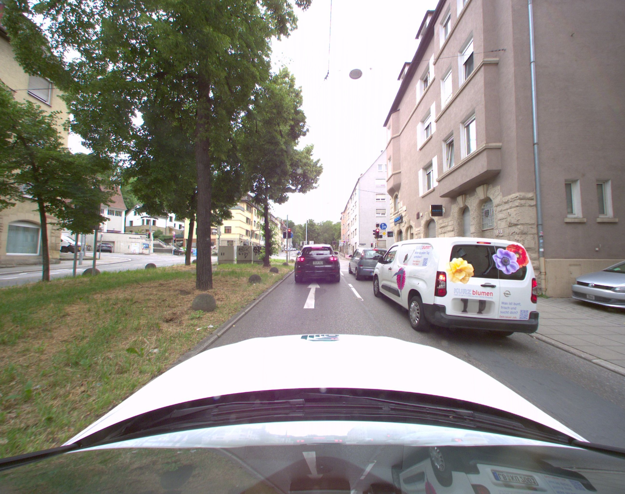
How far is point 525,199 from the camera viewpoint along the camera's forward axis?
7.81 metres

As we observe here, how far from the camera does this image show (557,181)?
308 inches

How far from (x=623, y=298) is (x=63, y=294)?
1326 centimetres

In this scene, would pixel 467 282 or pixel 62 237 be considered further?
pixel 62 237

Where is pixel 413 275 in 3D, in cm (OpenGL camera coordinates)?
(194, -59, -468)

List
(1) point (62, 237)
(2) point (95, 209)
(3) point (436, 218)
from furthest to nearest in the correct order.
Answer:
(1) point (62, 237) > (3) point (436, 218) > (2) point (95, 209)

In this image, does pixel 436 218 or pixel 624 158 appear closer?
pixel 624 158

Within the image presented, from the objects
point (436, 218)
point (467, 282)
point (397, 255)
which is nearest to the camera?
point (467, 282)

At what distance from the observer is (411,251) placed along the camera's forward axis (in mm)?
5137

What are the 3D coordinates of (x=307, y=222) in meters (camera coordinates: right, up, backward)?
(-2.73, 6.49, -67.79)

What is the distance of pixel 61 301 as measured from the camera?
491 cm

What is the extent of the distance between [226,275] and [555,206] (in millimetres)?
12108

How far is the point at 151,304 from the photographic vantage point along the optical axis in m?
5.23

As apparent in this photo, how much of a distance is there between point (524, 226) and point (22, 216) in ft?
84.6

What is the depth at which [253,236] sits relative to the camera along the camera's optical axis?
6228 cm

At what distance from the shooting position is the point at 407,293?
4.90 meters

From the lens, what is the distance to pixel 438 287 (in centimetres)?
394

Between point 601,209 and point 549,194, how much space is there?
188cm

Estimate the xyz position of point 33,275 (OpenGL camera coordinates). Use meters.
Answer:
(-13.98, -1.48, -11.53)

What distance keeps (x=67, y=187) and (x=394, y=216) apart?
20.5 metres

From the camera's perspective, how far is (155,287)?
670cm

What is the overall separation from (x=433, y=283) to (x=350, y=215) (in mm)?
52101

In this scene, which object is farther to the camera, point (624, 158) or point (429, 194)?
point (429, 194)
